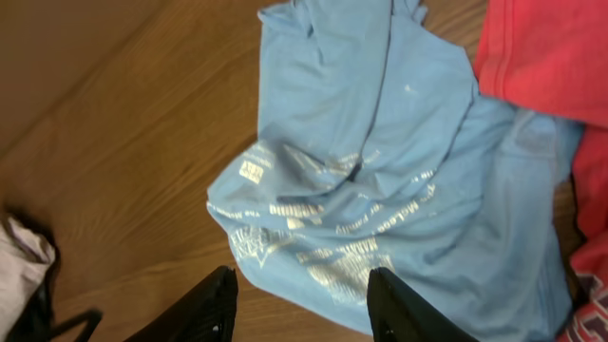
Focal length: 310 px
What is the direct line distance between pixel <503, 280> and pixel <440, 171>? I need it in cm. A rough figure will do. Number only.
11

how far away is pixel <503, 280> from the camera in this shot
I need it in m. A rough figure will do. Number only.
0.27

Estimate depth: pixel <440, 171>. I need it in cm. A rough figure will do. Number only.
30

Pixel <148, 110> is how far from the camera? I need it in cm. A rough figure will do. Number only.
49

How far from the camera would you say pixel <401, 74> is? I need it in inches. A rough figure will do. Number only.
12

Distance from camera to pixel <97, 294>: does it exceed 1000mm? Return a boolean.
False

